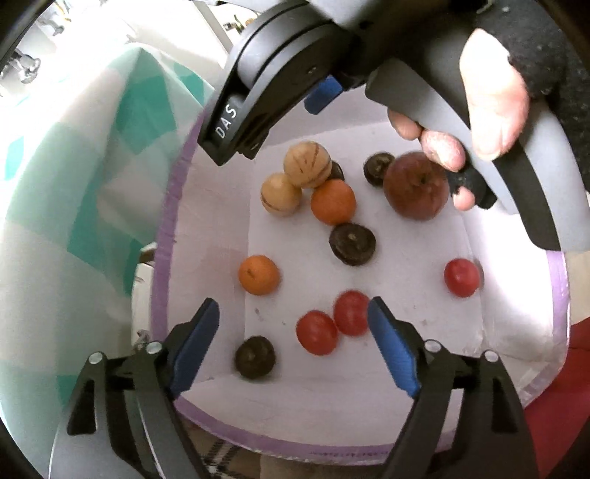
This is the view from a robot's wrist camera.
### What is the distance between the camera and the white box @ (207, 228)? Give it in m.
Approximately 0.19 m.

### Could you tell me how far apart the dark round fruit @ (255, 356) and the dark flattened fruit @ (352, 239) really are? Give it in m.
Straight line: 0.13 m.

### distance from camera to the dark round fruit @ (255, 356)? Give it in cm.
The camera is 18 cm from the dark round fruit @ (255, 356).

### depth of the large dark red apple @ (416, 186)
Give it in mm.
I'd say 155 mm.

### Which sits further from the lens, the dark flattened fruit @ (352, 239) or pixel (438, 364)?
The dark flattened fruit @ (352, 239) is more distant.

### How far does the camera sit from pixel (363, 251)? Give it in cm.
The camera is 18 cm from pixel (363, 251).

